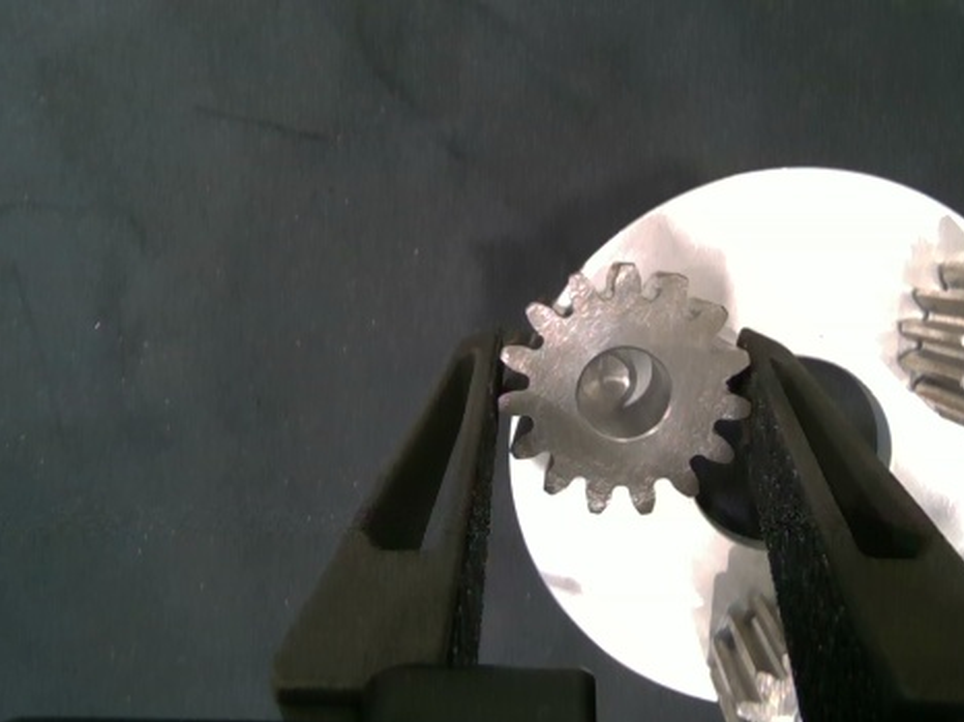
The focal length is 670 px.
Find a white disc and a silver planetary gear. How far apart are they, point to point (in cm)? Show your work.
White disc: pixel (801, 245), depth ≈ 15.6 cm
Silver planetary gear: pixel (623, 402), depth ≈ 11.8 cm
Gap across the image ≈ 5.7 cm
Depth gap = 15.6 − 11.8 = 3.8 cm
Distance = √(gap across the image² + depth gap²) = √(5.7² + 3.8²) = 6.9 cm
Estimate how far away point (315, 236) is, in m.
0.162
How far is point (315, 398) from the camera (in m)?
0.169
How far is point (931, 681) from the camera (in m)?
0.064
